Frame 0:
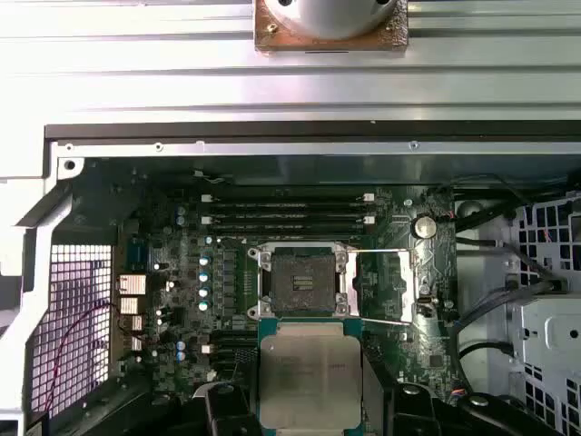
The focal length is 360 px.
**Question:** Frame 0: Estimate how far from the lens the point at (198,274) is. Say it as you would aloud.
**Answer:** thirty-four centimetres

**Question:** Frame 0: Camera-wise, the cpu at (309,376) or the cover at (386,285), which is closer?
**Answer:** the cpu

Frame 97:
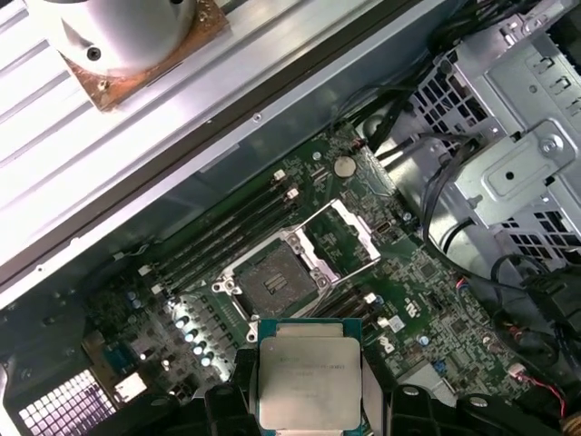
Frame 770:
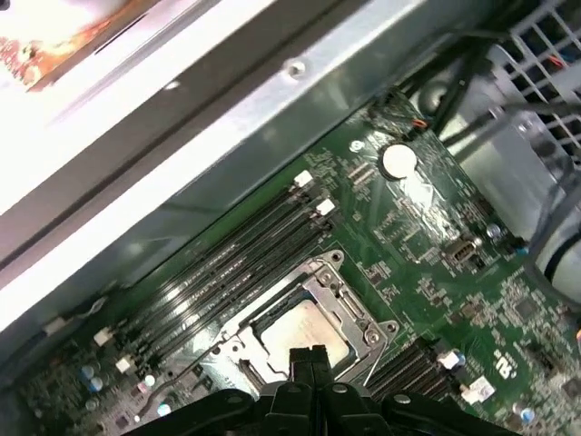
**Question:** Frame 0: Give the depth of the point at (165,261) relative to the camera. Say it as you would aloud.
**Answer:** thirty-four centimetres

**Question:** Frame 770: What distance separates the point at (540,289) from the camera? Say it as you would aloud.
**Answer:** twenty-two centimetres

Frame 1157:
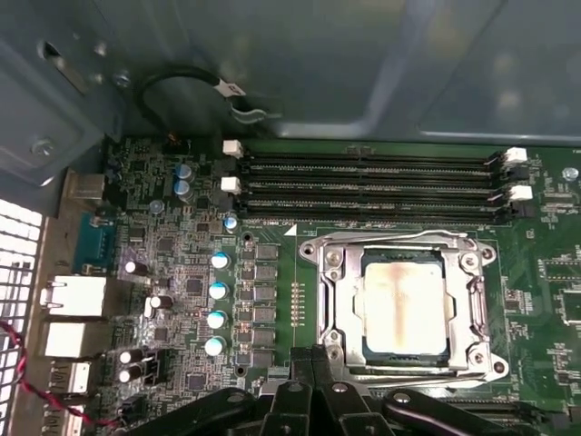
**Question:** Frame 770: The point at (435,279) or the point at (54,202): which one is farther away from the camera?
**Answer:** the point at (435,279)

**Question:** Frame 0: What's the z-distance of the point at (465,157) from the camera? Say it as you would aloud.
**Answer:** twenty centimetres

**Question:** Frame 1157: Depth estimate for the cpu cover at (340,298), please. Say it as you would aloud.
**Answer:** eighteen centimetres

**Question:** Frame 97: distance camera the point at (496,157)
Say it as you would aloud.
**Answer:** twenty-five centimetres

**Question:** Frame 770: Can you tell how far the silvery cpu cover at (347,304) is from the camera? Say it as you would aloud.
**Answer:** twenty-two centimetres

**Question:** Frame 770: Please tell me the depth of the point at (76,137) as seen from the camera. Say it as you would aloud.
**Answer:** twenty-five centimetres

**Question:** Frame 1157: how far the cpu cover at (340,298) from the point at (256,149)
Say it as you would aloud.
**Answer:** nine centimetres

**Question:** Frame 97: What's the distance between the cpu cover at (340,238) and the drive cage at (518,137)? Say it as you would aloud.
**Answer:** sixteen centimetres

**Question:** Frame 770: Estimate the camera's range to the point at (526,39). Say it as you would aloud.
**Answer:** twenty centimetres

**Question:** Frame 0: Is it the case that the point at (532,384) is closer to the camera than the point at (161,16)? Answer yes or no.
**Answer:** yes

